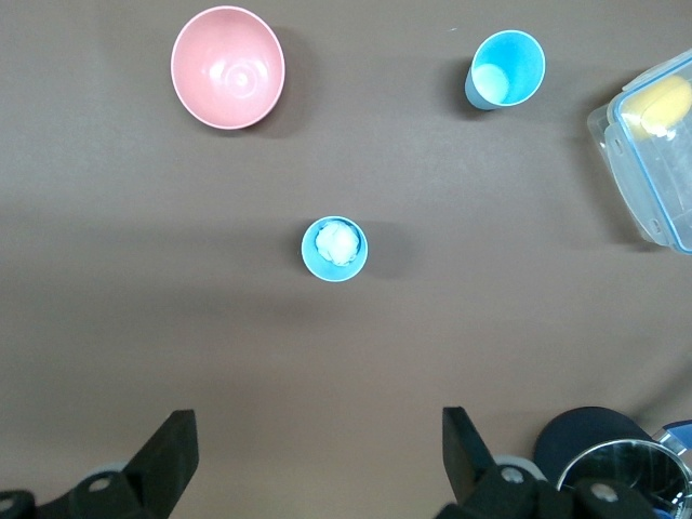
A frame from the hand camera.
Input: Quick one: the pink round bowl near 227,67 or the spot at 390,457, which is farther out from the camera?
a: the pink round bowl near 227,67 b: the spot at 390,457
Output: b
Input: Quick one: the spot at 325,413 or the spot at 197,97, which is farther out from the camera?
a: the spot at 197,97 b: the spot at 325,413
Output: b
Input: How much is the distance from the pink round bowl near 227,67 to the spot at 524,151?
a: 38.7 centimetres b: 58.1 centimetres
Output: a
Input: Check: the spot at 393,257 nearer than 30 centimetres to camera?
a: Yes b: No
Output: b
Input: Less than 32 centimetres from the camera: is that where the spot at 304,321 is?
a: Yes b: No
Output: b
